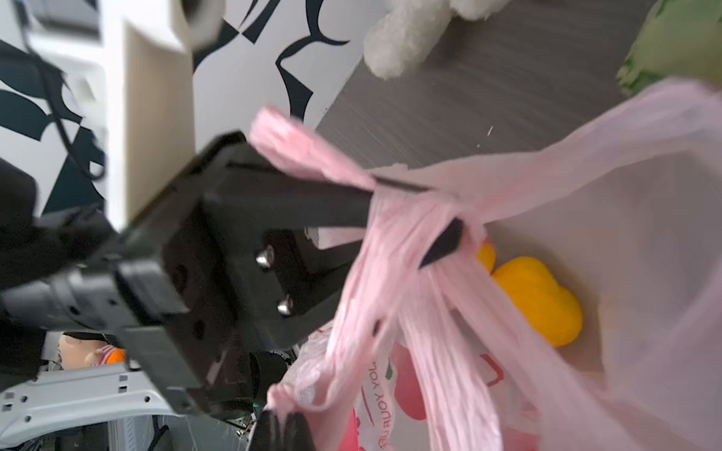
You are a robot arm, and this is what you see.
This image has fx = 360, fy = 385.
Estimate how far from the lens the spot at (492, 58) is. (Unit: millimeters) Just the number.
422
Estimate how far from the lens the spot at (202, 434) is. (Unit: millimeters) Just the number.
544
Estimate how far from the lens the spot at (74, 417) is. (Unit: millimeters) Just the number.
297
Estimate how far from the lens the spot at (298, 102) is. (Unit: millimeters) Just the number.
608
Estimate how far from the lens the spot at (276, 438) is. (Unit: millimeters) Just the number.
79
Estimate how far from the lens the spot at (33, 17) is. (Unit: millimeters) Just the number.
78
